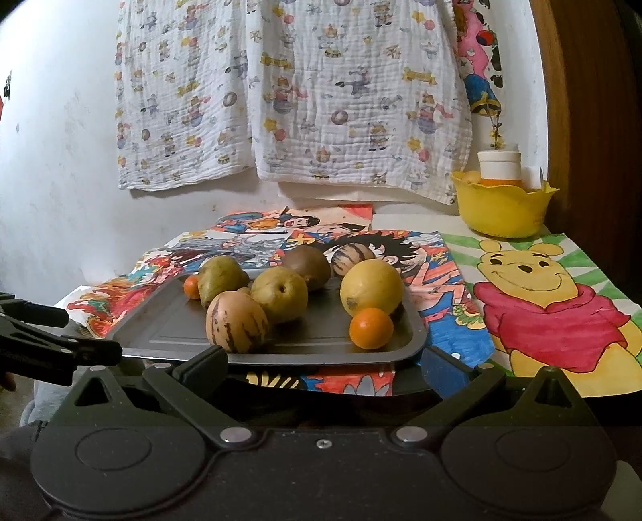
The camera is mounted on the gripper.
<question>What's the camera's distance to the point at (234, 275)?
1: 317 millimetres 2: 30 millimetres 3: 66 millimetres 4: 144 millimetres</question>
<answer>1</answer>
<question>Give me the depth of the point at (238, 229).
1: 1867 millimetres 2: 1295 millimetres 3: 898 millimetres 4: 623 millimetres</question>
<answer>4</answer>
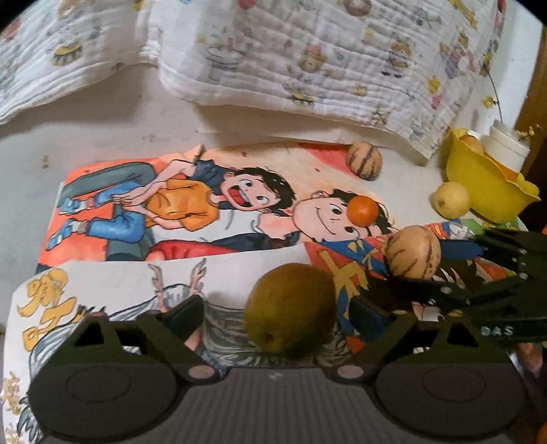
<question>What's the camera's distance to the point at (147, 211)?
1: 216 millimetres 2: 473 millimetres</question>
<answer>1</answer>
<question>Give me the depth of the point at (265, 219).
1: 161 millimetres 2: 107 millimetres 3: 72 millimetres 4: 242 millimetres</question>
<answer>4</answer>
